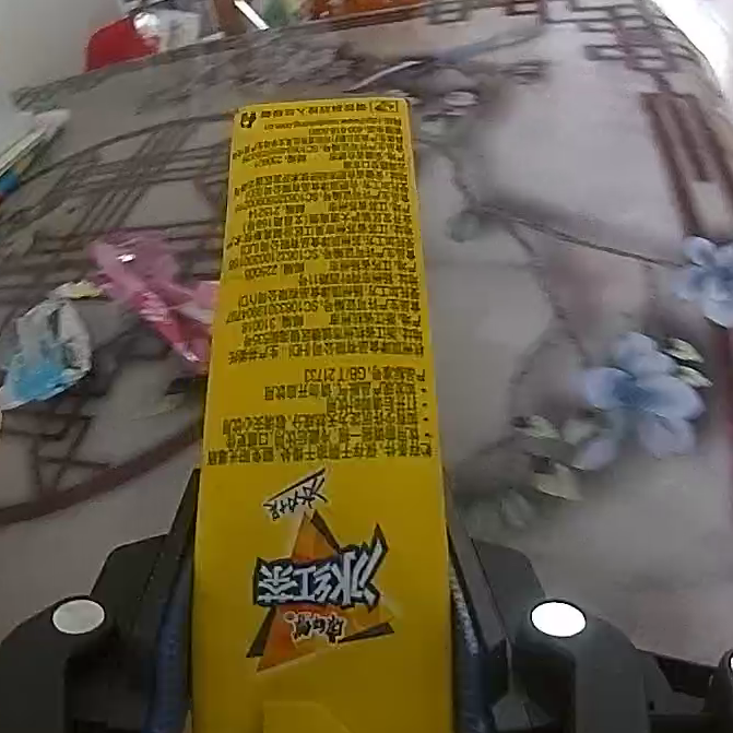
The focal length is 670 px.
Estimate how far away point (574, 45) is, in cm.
52.4
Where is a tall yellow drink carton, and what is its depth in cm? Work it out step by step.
Location: (322, 423)
Opposite edges: (198, 464), (441, 462)
Apparent size = √((441 - 198)² + (464 - 462)²) = 243 px
Real size ≈ 3.6 cm
Distance from the camera = focal length × real size / apparent size = 670 × 3.6 / 243 = 9.9 cm
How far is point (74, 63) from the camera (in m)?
1.092
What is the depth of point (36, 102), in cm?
82.3
